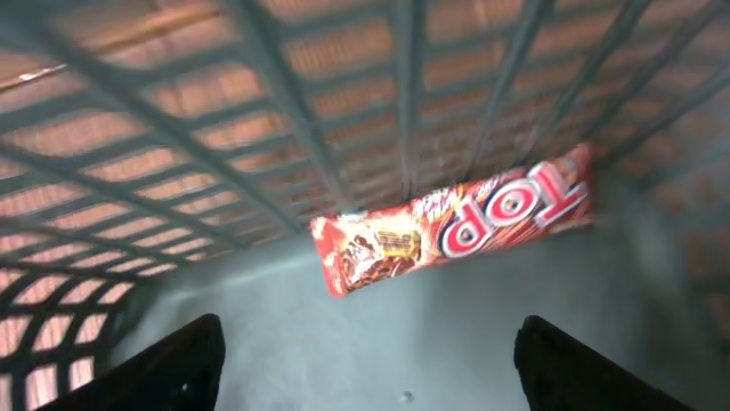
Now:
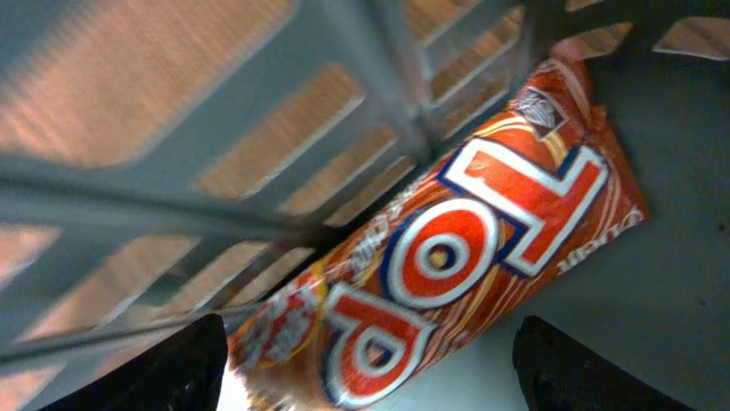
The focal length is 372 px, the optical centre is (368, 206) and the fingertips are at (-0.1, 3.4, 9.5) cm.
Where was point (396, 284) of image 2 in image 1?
[488, 208]
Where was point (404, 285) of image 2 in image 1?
[491, 210]
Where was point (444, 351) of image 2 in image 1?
[492, 246]
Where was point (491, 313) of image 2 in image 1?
[517, 238]
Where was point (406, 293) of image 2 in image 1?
[488, 214]
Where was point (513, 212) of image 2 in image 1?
[544, 198]
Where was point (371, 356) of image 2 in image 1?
[463, 235]
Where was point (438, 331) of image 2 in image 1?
[493, 236]
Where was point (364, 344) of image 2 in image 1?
[463, 228]
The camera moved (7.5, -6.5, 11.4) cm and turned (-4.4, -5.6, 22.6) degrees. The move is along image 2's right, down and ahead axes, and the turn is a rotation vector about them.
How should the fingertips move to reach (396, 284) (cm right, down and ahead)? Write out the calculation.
In image 1: (488, 208)
Lens distortion: small
With the camera's turn undone = (488, 208) rotated by (4.4, 5.6, -22.6) degrees = (515, 124)
Disparity in y = 124 - 284 = -160 px
Pixels from centre = 124 - 206 = -82 px
Depth = (focal length * move down - pixels from centre * move ahead) / disparity = (372 * (-6.5) - (-82) * 11.4) / (-160) = (-2418 - (-934.8)) / (-160) = -1483.2 / (-160) = 9.3 cm
Right of the camera = (x - centre x) * depth / focal length = (396 - 368) * 9.3 / 372 = 0.7 cm
Down from the camera = (y - centre y) * depth / focal length = (284 - 206) * 9.3 / 372 = 2.0 cm
From the fingertips = (right, down, depth) - fingertips = (0.7, 2.0, 9.3) - (-0.1, 3.4, 9.5) = (0.8, -1.4, -0.2) cm
Is that point where the fingertips would close? maybe
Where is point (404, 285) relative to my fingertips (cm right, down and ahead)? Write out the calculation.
In image 1: (491, 210)
Lens distortion: small
With the camera's turn undone = (491, 210) rotated by (4.4, 5.6, -22.6) degrees = (519, 125)
Disparity in y = 125 - 285 = -160 px
Pixels from centre = 125 - 206 = -81 px
Depth = (focal length * move down - pixels from centre * move ahead) / disparity = (372 * (-6.5) - (-81) * 11.4) / (-160) = (-2418 - (-923.4)) / (-160) = -1494.6 / (-160) = 9.3 cm
Right of the camera = (x - centre x) * depth / focal length = (404 - 368) * 9.3 / 372 = 0.9 cm
Down from the camera = (y - centre y) * depth / focal length = (285 - 206) * 9.3 / 372 = 2.0 cm
From the fingertips = (right, down, depth) - fingertips = (0.9, 2.0, 9.3) - (-0.1, 3.4, 9.5) = (1.0, -1.4, -0.2) cm
Is that point where the fingertips would close? maybe
